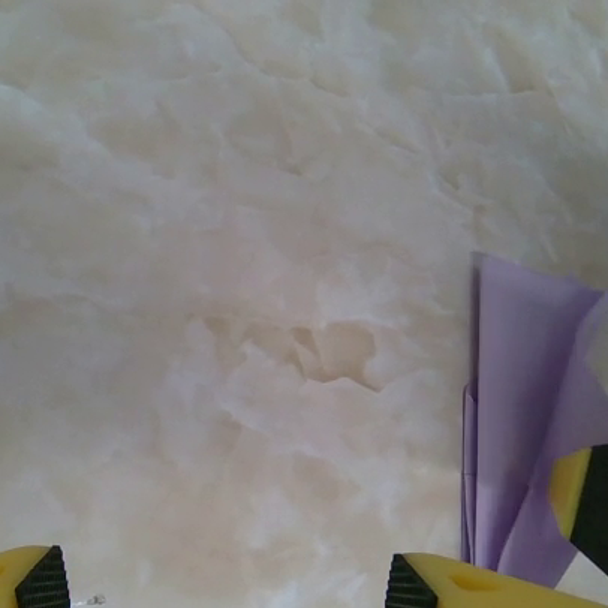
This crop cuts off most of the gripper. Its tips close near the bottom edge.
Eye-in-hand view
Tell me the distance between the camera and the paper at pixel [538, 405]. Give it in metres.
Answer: 0.279 m.
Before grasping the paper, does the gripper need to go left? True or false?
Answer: False.
